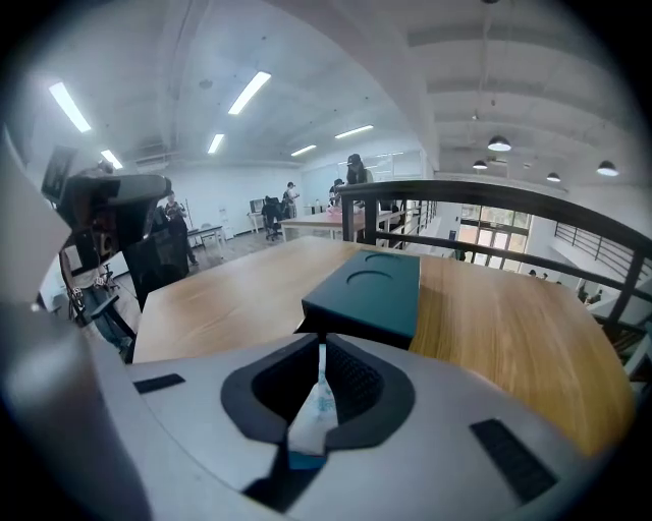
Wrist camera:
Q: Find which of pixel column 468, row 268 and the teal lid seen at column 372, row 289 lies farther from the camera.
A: Pixel column 468, row 268 is further away.
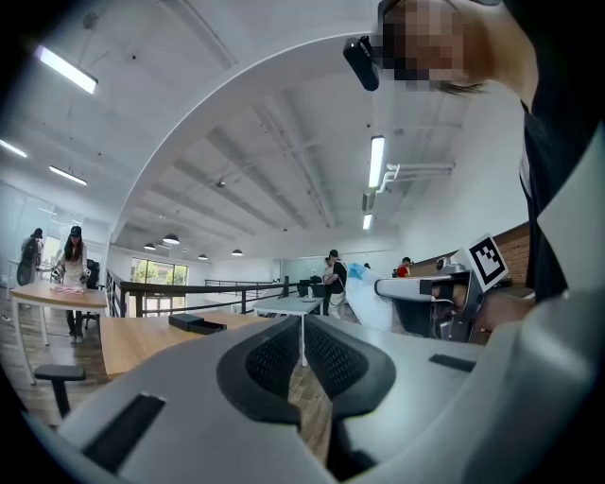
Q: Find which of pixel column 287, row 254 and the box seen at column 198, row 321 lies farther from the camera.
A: Pixel column 287, row 254 is further away.
